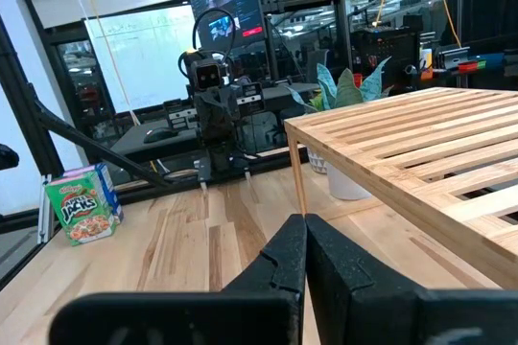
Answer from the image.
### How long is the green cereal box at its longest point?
0.125 m

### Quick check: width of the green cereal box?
0.088 m

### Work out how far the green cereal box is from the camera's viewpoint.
0.570 m

